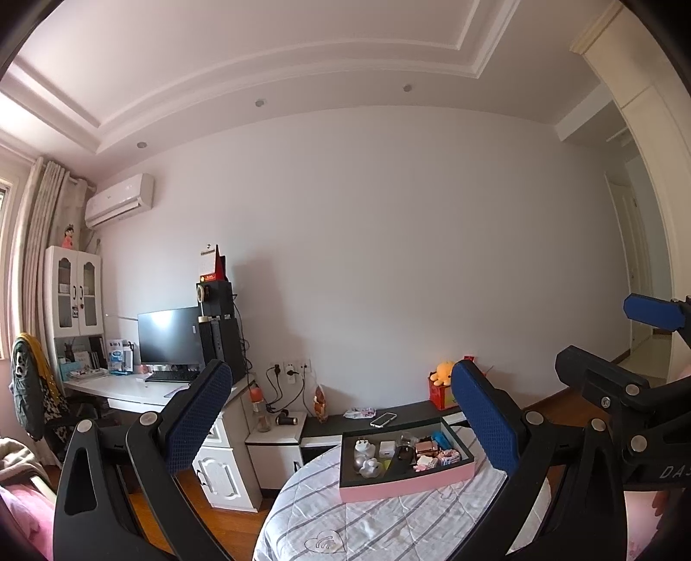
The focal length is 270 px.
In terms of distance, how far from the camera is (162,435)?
6.1 cm

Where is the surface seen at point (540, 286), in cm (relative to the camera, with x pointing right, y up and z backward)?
(152.9, -1.9, -159.8)

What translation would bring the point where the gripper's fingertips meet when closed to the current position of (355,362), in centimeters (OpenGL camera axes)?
(10.4, -43.5, -141.9)

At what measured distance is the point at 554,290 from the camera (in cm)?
159.4

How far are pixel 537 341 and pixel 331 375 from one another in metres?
1.547

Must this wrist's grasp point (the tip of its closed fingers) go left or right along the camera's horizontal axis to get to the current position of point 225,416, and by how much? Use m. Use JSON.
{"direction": "left", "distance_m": 0.513}

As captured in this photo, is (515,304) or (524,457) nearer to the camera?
(524,457)

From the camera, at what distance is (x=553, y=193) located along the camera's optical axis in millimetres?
1674

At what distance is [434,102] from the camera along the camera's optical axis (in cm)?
166.2

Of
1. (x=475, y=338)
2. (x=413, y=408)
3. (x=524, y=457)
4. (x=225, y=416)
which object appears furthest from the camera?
(x=475, y=338)

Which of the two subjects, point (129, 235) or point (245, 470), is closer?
point (245, 470)

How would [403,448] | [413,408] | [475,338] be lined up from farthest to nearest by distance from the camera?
1. [475,338]
2. [413,408]
3. [403,448]

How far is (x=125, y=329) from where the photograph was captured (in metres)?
1.571

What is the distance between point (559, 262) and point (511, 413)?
2.345 m

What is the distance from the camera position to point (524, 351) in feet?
5.103

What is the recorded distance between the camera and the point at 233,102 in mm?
1427

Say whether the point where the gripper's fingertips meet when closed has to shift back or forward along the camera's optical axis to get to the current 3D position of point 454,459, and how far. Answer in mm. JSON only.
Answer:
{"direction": "forward", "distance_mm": 320}

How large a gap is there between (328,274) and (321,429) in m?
0.909

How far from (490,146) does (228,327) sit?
2319 millimetres

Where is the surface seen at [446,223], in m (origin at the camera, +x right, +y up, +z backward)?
(0.716, 0.402, -1.637)

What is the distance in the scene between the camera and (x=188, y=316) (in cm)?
142.5

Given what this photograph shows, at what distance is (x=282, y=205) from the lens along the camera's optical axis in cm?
164.6

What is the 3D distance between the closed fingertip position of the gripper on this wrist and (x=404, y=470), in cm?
49.9

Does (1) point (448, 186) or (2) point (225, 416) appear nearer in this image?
(2) point (225, 416)

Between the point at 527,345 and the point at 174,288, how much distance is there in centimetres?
255.5

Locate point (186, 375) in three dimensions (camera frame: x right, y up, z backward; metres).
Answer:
(-0.936, -0.560, -1.382)

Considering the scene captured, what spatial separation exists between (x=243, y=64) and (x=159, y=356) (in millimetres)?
1934
